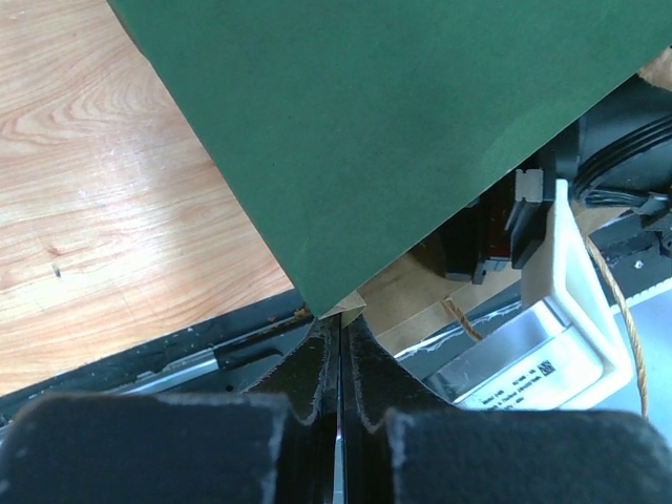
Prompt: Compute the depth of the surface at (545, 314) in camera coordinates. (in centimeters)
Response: around 11.8cm

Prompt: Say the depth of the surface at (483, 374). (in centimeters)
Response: around 11.7cm

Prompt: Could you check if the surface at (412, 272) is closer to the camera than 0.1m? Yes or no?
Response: no

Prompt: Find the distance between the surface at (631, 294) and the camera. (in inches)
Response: around 19.3in

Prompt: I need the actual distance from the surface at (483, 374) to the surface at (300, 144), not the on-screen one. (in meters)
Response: around 0.079m

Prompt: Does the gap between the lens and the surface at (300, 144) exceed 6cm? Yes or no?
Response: yes

